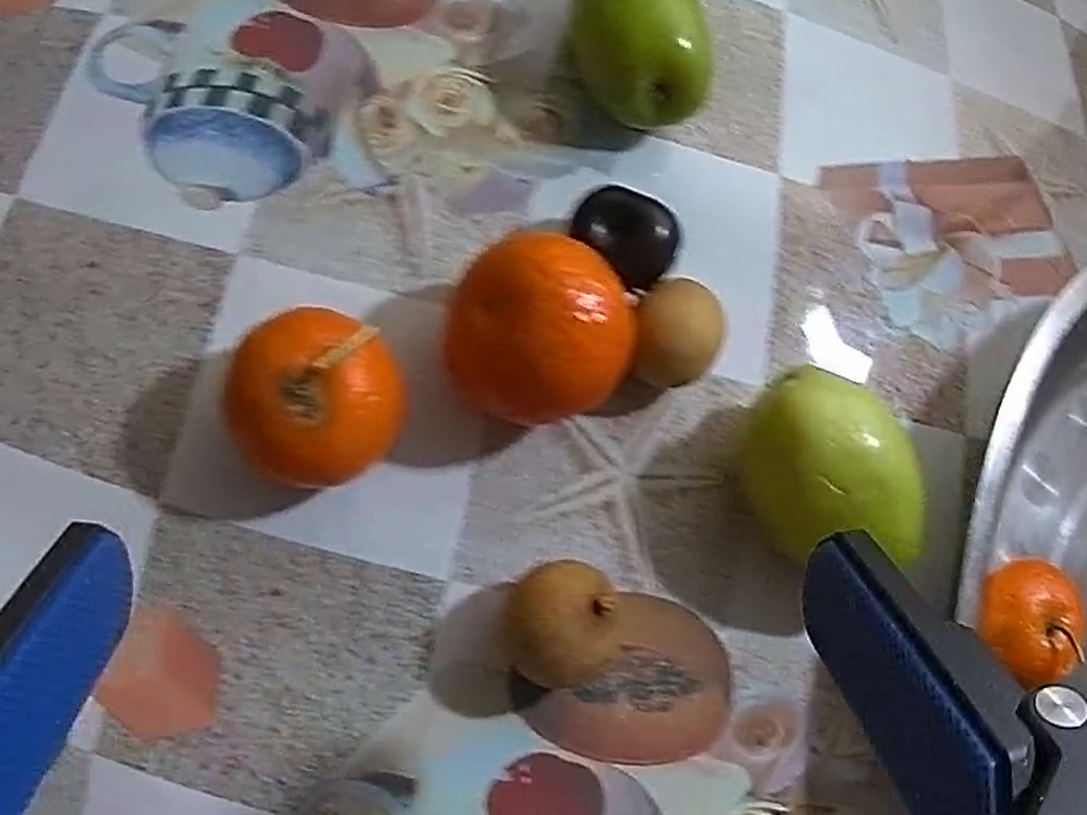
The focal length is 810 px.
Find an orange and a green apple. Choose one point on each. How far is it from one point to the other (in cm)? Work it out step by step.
Orange: pixel (538, 318), depth ≈ 15.7 cm
Green apple: pixel (824, 456), depth ≈ 15.3 cm
Gap in the image plane ≈ 6.6 cm
Depth gap = 15.7 - 15.3 = 0.4 cm
Distance = √(gap in the image plane² + depth gap²) = √(6.6² + 0.4²) = 6.6 cm
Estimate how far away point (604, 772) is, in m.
0.16
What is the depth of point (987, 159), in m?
0.23
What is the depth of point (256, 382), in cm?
15.2
